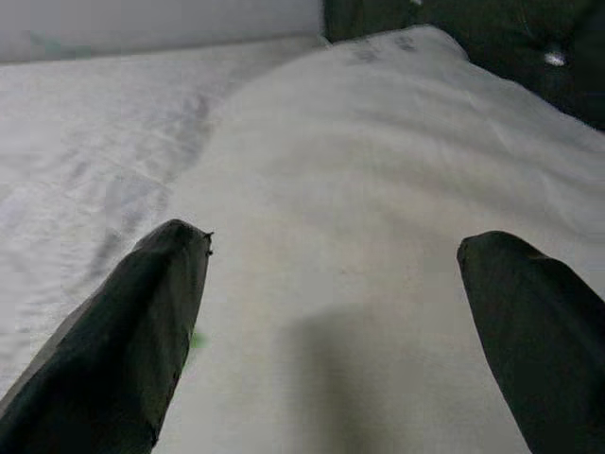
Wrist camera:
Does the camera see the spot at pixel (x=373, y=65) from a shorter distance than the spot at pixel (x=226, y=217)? no
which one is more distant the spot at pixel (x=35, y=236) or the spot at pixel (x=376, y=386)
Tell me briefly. the spot at pixel (x=35, y=236)
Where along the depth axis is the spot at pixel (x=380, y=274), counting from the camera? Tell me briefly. I'd say 14.9 centimeters.
